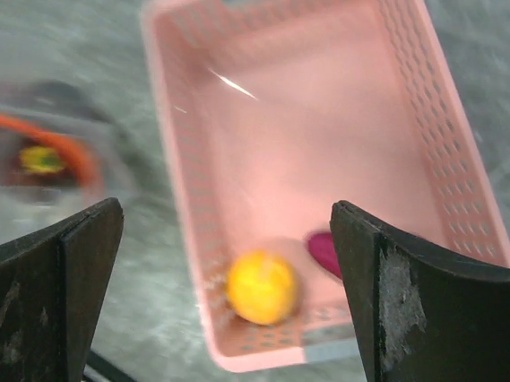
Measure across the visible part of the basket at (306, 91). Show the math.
Physical size: about 21.2 cm
Edge pixels: (177, 201), (461, 106)
Apparent size = sqrt((461 - 177)^2 + (201 - 106)^2) = 299 px
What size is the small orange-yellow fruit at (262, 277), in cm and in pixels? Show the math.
Physical size: about 5.6 cm
Edge pixels: (262, 250), (262, 324)
Apparent size = 324 - 250 = 74 px
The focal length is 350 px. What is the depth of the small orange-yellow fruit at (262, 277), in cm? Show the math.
Distance = focal length * physical size / apparent size = 350 * 5.6 / 74 = 26.5 cm
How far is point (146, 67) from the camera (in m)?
0.38
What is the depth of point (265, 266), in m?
0.28
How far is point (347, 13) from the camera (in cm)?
34.2
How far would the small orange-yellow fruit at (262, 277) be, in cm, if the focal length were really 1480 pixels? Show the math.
Distance = focal length * physical size / apparent size = 1480 * 5.6 / 74 = 112.0 cm
